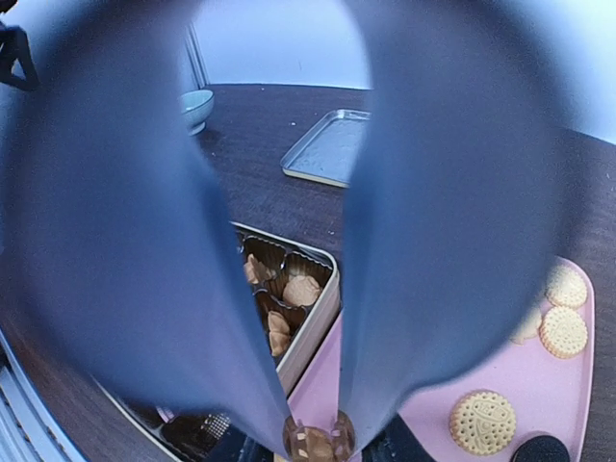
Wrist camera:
Which way should the gripper move sideways to back away from the round tan cookie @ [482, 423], left or right, from the camera's view?
A: right B: left
B
After the wrist spins the camera 360 degrees about its viewing axis, where does the round tan cookie appear, left or right?
A: left B: right
B
